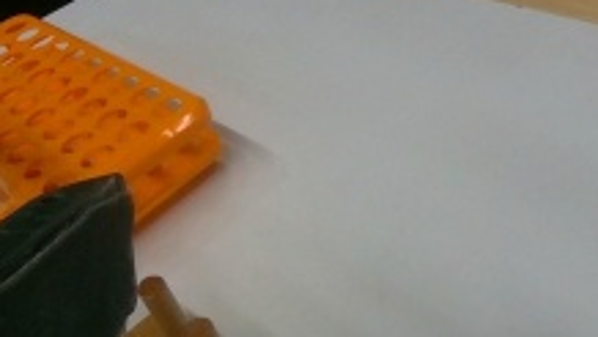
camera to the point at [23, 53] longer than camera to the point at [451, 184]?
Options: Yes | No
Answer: Yes
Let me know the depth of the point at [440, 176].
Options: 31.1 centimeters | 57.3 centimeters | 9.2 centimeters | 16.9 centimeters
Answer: 31.1 centimeters
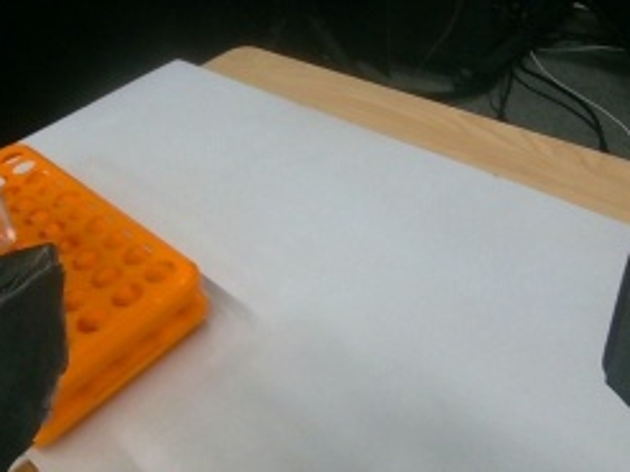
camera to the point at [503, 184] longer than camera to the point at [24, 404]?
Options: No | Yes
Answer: Yes
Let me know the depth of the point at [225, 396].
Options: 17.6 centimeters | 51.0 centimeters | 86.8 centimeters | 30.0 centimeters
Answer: 30.0 centimeters
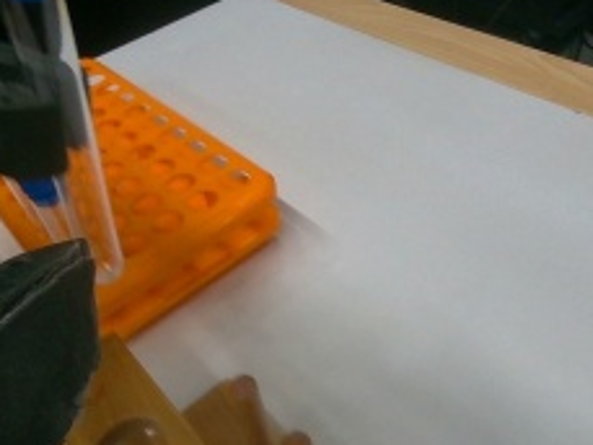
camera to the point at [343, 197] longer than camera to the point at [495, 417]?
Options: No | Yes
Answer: Yes
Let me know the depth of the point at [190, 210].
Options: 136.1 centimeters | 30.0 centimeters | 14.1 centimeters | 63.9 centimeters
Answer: 30.0 centimeters
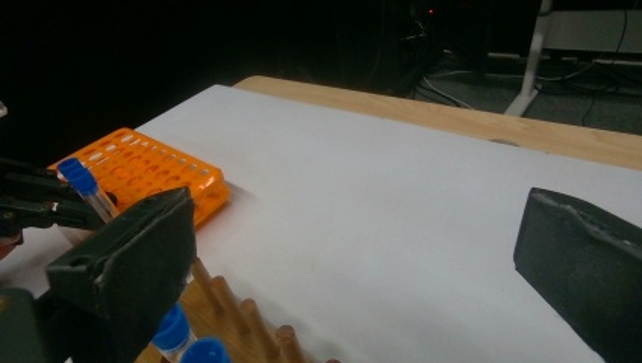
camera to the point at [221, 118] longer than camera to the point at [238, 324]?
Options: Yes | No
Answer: Yes
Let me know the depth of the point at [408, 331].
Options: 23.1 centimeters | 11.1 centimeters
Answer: 23.1 centimeters
